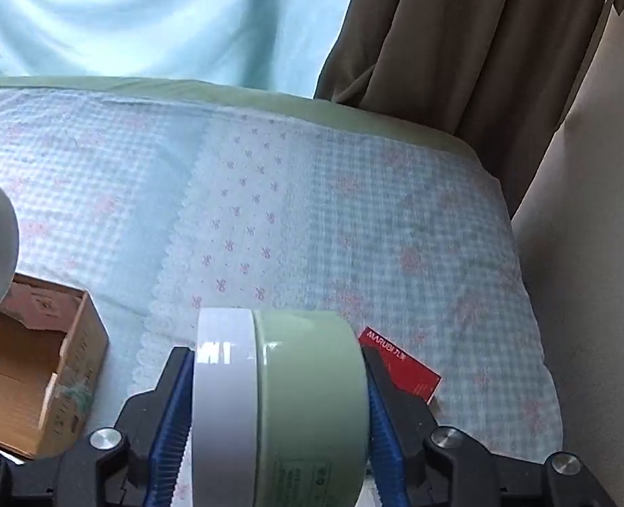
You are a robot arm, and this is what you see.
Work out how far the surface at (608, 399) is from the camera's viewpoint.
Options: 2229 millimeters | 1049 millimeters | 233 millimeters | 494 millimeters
494 millimeters

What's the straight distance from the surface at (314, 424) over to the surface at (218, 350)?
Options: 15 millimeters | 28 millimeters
28 millimeters

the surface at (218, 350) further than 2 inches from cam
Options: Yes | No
Yes

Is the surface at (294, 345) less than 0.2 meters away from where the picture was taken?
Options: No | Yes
Yes

